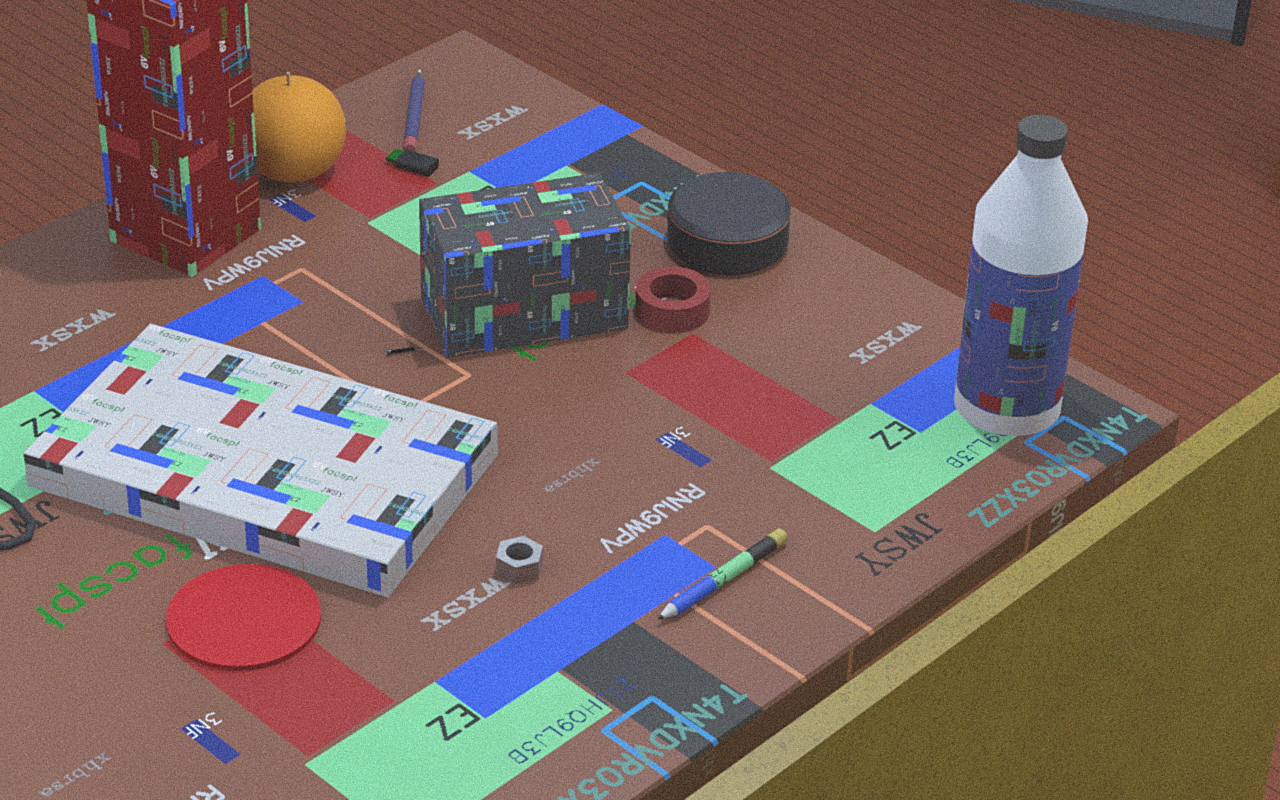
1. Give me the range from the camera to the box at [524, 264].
approx. 1.89m
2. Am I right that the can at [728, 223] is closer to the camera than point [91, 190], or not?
yes
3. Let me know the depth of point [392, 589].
approx. 1.73m
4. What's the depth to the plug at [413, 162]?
approx. 2.09m
